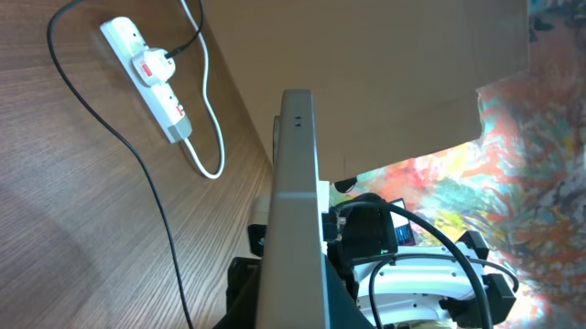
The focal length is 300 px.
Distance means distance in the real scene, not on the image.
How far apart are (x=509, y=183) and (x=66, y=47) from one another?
2849 mm

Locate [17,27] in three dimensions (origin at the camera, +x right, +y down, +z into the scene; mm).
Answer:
(-295, -147, 316)

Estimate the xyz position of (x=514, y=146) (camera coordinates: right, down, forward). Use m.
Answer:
(1.699, -0.143, 2.264)

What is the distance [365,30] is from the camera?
0.775 metres

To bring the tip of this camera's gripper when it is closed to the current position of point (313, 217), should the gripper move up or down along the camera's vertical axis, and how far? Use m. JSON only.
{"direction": "up", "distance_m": 0.020}

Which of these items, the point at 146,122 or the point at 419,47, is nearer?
the point at 146,122

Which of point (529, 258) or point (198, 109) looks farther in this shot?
point (529, 258)

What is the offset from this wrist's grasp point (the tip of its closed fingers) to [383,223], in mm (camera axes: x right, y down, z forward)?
(86, 22, 186)

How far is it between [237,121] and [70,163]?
20.35 inches

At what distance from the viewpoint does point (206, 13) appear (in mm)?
796

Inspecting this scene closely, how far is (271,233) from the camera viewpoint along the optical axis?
7.4 cm

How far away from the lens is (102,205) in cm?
34.9

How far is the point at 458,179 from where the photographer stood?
2.398 m

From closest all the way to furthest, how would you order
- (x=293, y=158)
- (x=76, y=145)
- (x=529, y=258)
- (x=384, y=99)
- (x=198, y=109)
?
(x=293, y=158), (x=76, y=145), (x=198, y=109), (x=384, y=99), (x=529, y=258)

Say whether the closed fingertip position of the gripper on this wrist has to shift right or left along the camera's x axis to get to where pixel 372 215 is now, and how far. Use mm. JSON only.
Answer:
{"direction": "right", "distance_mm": 76}

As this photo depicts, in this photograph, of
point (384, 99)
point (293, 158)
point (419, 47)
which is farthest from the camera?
point (384, 99)

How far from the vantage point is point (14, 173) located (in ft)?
0.896

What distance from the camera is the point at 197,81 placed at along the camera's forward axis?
661 millimetres

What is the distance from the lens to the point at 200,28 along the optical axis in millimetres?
755

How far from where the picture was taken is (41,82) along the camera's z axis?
0.322 metres

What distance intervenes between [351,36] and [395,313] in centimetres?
66.3

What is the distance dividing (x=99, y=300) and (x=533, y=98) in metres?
2.748

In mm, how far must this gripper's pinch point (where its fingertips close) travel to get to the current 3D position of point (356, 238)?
201

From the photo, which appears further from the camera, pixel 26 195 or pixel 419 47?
pixel 419 47

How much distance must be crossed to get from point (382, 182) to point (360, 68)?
181.4 centimetres

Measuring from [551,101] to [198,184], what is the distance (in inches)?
103.63

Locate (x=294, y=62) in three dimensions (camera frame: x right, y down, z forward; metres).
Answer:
(0.002, -0.288, 0.832)
